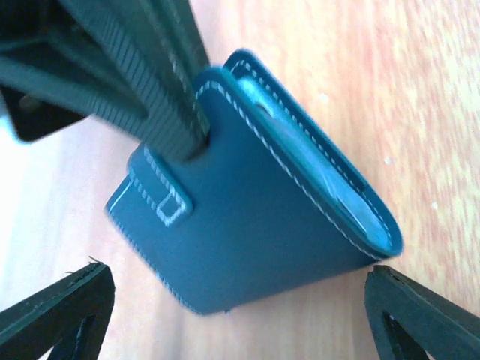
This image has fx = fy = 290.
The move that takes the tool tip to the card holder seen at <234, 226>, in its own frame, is 0.2 centimetres to the left, 1.5 centimetres up and 0.9 centimetres forward.
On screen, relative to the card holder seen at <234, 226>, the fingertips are lower.
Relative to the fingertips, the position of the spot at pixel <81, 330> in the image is lower.
